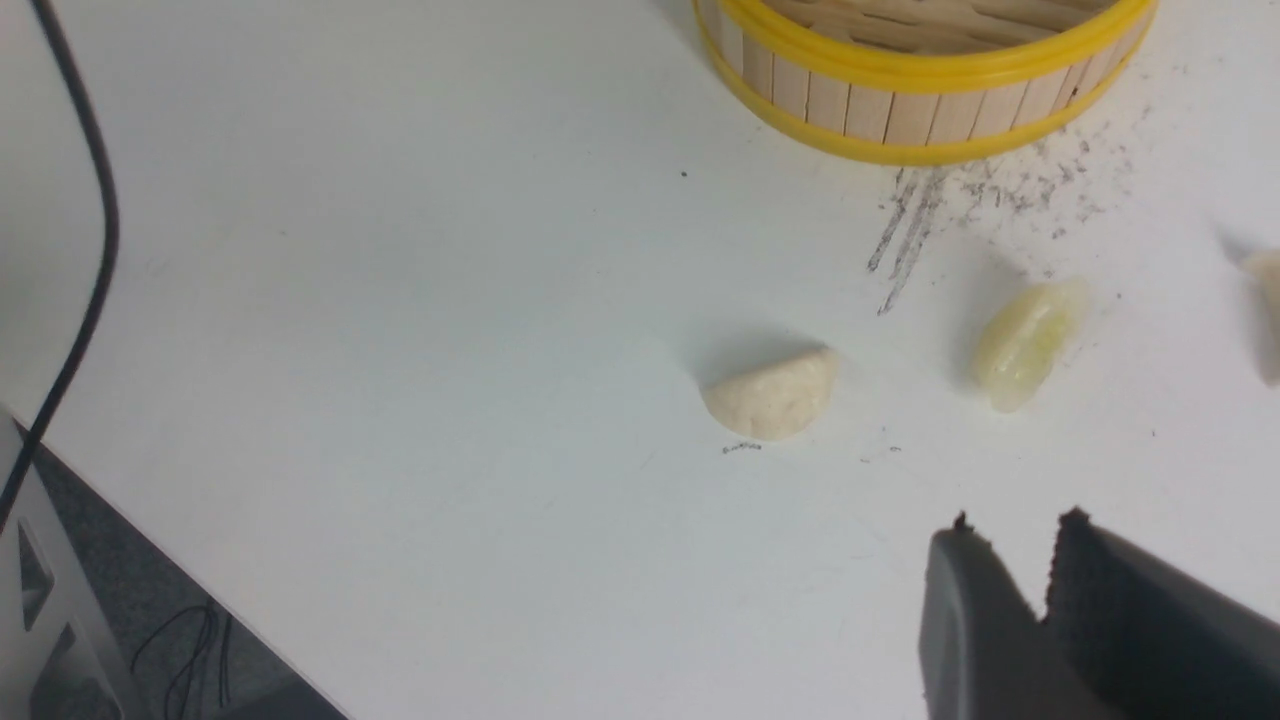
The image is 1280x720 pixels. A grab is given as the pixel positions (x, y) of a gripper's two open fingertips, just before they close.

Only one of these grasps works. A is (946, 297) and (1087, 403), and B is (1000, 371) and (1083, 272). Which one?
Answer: A

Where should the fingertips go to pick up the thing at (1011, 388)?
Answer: [[966, 311], [1068, 384]]

